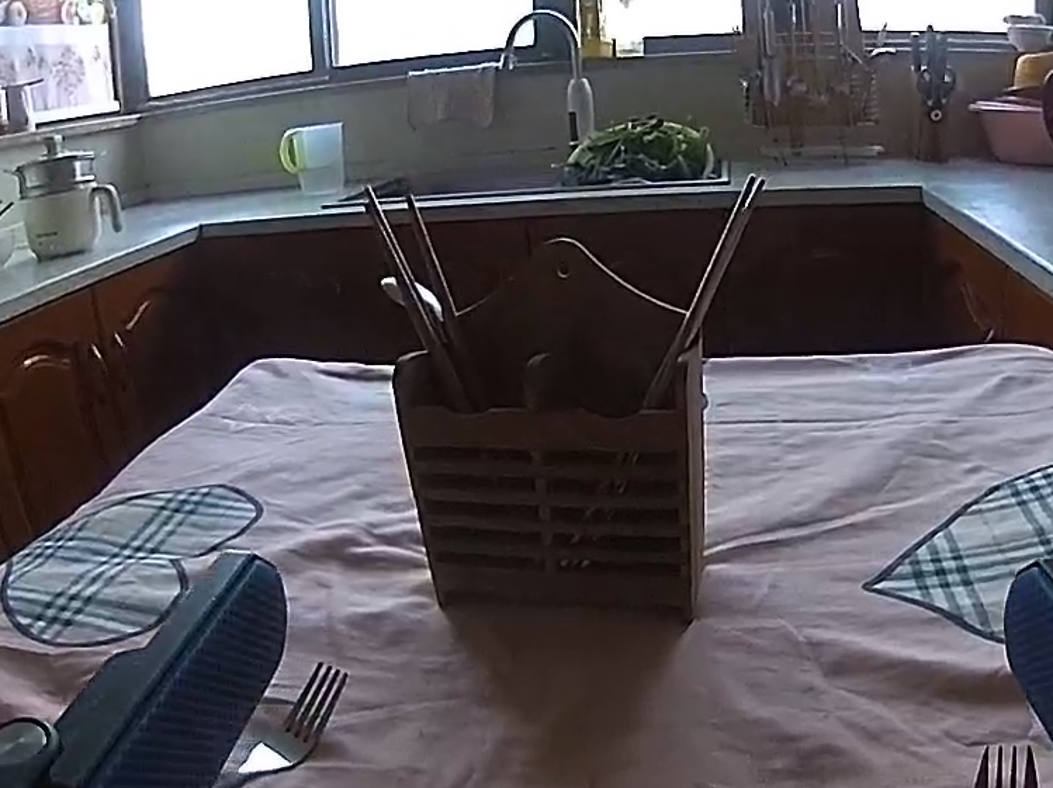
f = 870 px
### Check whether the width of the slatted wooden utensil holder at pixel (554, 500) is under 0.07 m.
No.

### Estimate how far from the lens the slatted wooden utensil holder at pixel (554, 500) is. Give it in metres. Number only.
0.415

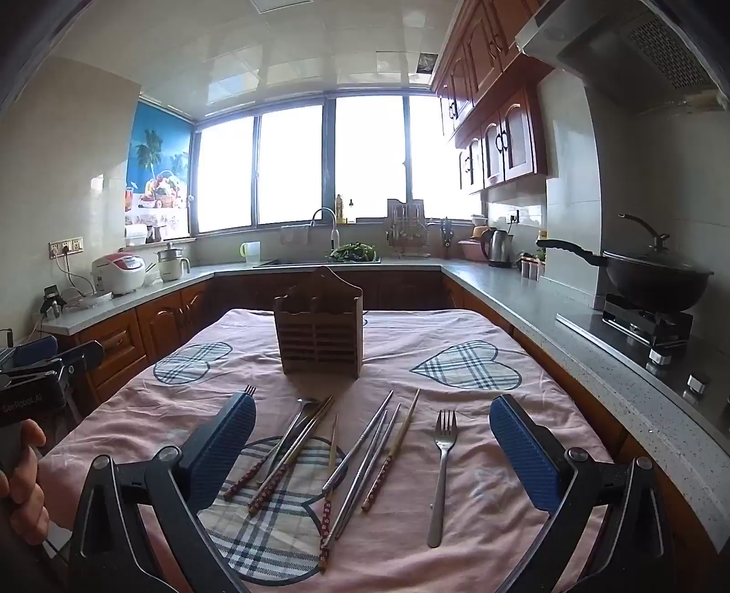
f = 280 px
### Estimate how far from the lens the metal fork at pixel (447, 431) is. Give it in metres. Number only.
0.322

